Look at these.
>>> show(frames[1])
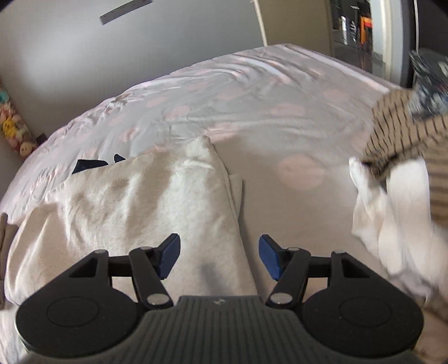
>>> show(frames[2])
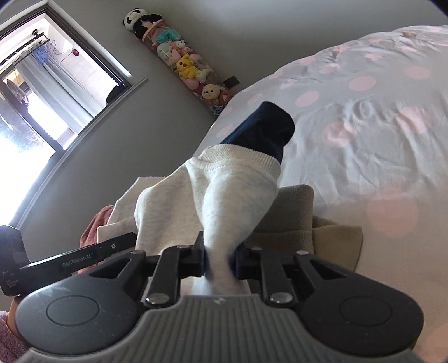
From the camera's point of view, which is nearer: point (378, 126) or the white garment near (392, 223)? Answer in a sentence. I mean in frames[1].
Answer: The white garment near (392, 223) sits closer.
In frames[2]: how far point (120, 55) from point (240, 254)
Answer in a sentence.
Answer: They're about 1811 mm apart.
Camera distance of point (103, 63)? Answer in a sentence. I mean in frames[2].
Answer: Its depth is about 1265 mm.
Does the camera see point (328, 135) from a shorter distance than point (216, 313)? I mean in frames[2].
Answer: No.
